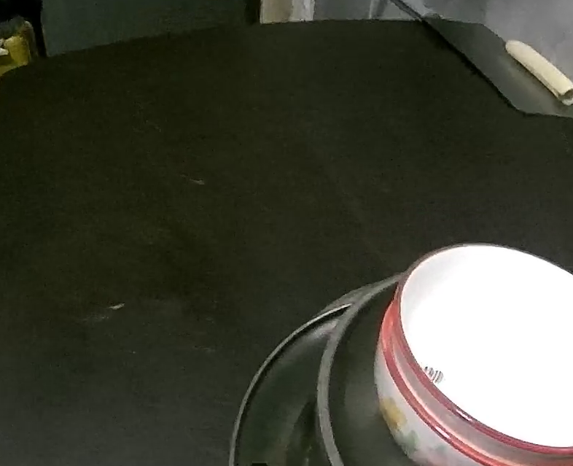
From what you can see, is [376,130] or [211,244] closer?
[211,244]

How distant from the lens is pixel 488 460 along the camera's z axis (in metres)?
0.11

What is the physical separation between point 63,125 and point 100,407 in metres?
0.22

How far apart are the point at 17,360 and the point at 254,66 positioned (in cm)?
28.7

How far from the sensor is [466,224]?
0.30 metres

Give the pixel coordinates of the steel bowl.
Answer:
(334,433)

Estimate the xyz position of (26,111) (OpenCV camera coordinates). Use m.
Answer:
(-0.195, -0.100, 0.374)

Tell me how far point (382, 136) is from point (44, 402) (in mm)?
261

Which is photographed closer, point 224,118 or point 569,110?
point 224,118

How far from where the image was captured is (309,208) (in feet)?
0.99

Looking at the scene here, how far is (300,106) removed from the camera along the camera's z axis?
1.249 feet

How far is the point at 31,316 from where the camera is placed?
24.4cm

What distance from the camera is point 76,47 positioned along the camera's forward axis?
102.5cm

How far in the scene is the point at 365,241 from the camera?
287mm

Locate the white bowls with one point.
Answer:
(509,359)

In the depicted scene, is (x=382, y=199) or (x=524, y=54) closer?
(x=382, y=199)

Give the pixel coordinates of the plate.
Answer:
[262, 388]

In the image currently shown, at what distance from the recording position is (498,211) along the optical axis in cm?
31.4

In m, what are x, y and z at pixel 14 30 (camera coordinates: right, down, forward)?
(-0.769, -0.610, 1.346)

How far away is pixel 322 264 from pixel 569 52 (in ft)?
1.10
